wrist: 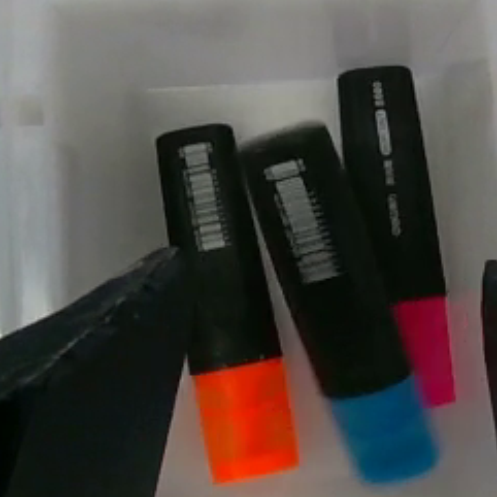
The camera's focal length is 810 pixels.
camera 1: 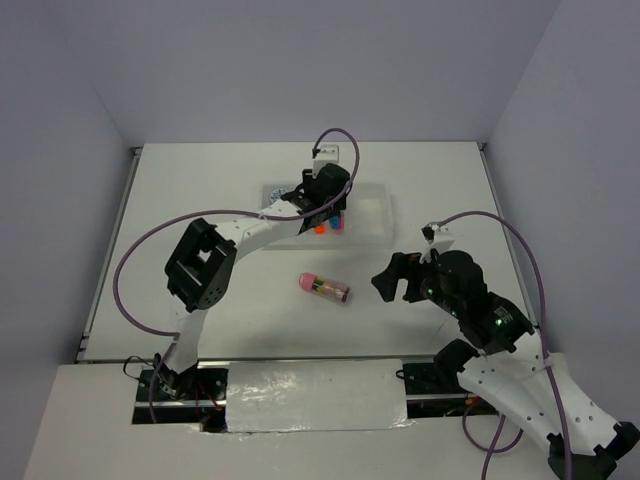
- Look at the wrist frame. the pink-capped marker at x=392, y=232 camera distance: 243 mm
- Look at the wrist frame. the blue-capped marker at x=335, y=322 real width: 26 mm
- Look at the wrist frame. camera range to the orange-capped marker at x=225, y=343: 226 mm
